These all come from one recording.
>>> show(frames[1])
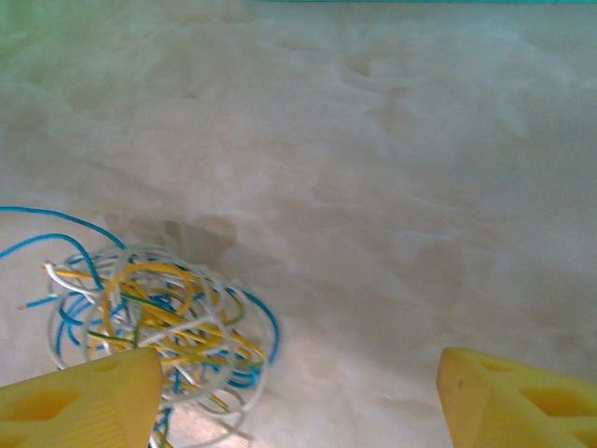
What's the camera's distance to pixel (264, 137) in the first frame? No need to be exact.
17cm
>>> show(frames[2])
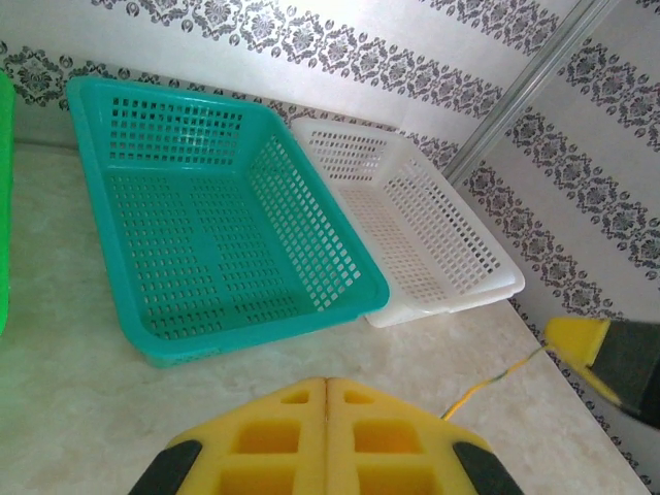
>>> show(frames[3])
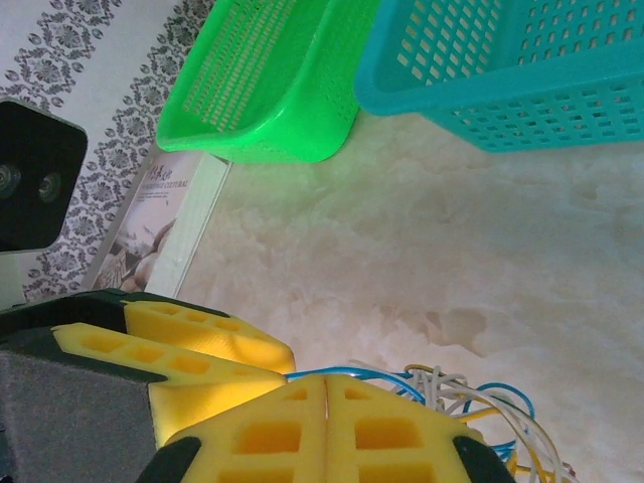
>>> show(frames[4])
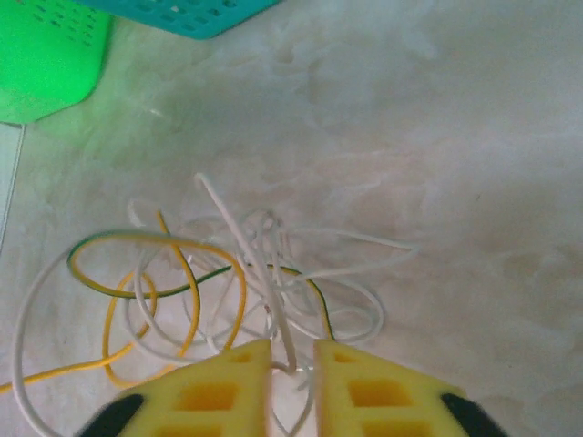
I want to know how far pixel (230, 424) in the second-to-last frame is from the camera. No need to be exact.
7cm
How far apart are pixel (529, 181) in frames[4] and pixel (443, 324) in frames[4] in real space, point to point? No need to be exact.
5cm
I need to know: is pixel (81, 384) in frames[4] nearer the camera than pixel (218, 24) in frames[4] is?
No
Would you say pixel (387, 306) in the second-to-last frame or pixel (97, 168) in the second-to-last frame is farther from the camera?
Pixel (97, 168) in the second-to-last frame
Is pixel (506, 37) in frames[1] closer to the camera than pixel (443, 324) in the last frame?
No
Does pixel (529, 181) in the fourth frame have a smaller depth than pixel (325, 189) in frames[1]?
Yes
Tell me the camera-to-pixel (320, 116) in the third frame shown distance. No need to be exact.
34cm
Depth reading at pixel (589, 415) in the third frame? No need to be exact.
19cm
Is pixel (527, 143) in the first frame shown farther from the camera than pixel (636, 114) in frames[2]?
No
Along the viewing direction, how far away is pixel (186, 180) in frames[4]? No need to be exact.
21cm
